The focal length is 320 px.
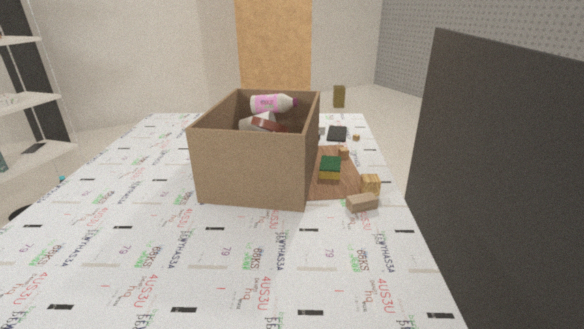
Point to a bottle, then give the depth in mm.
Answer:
(272,103), 1045 mm

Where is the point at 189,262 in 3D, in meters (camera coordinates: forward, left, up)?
(0.701, 0.224, -0.212)

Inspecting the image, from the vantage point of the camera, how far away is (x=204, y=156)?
0.82 meters

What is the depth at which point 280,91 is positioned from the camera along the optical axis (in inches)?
43.79

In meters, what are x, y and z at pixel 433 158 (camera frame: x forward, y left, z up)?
(1.402, -0.615, 0.027)

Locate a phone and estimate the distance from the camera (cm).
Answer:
(337, 134), 131.6 cm

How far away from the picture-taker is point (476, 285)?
104.8 centimetres

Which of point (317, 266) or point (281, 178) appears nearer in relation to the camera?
point (317, 266)

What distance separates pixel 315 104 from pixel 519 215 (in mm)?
623

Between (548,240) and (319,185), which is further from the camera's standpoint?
(319,185)

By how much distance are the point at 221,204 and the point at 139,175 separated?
1.137 feet

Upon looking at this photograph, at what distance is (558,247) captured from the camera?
0.71m

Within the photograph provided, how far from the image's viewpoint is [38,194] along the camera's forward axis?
79.48 inches

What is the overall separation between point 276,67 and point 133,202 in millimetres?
1937

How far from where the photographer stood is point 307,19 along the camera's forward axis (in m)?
2.43

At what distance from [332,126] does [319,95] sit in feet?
1.14

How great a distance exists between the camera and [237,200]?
87.0cm

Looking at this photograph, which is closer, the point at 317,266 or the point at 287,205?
the point at 317,266

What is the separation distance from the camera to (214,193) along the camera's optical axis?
34.34 inches

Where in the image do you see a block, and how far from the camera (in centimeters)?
(362, 202), 84.0 centimeters
